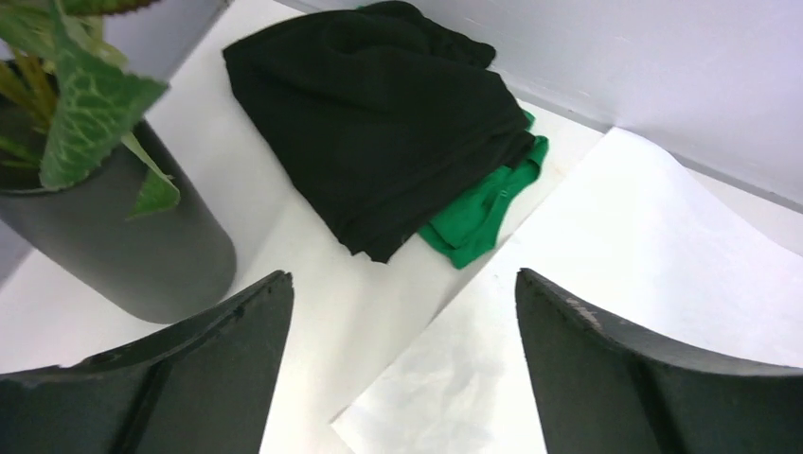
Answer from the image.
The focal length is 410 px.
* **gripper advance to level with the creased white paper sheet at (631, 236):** 207 millimeters
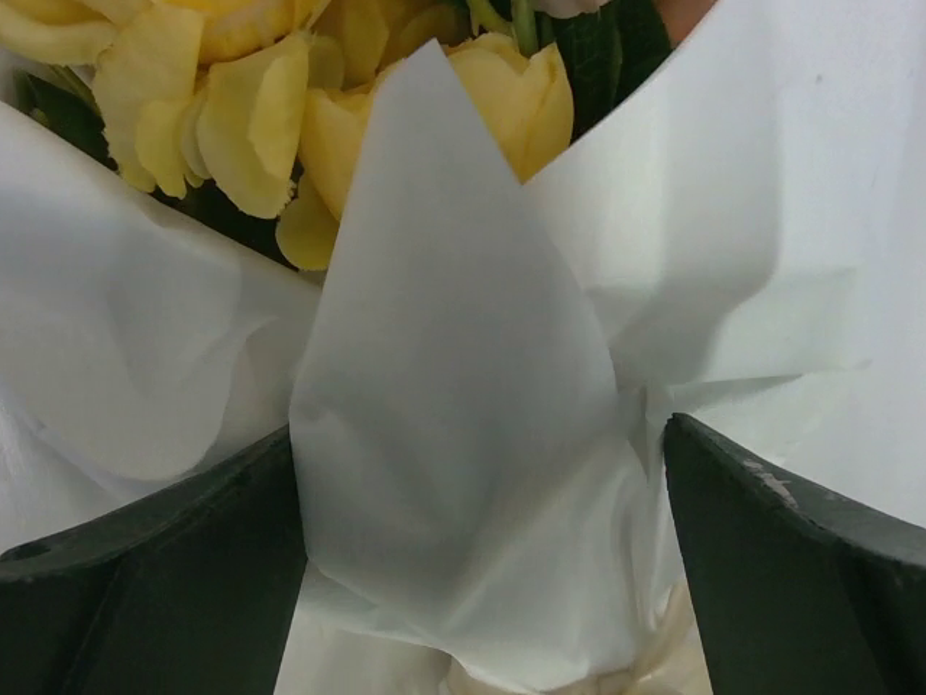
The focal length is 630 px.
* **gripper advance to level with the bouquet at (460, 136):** 15 millimeters
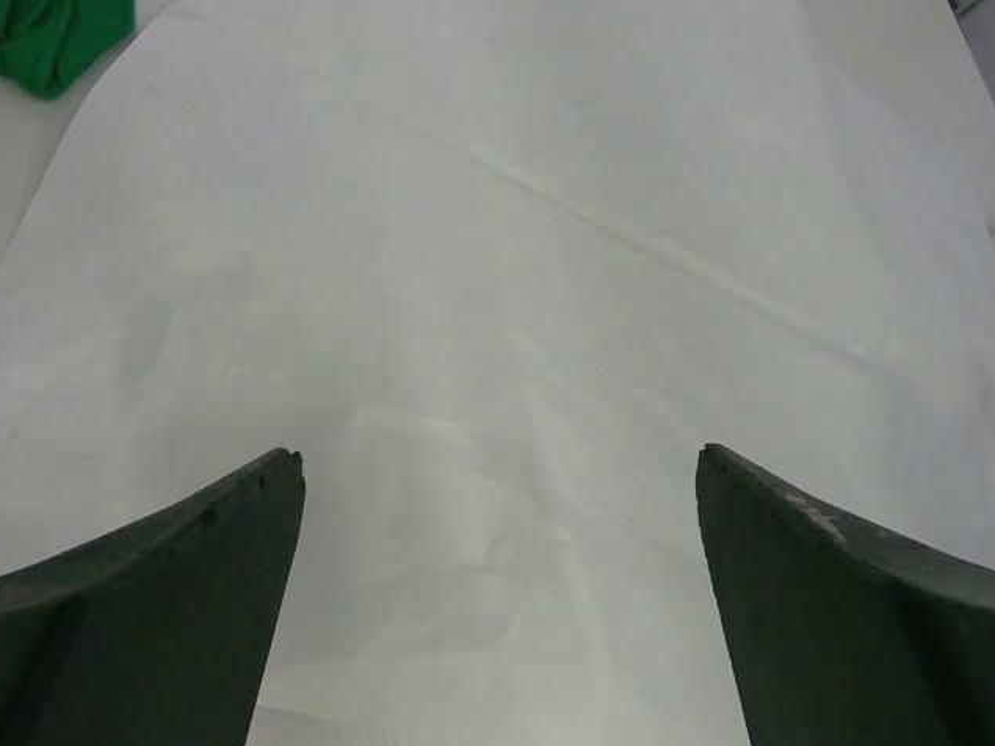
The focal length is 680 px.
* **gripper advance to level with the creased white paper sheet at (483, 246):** 173 millimeters
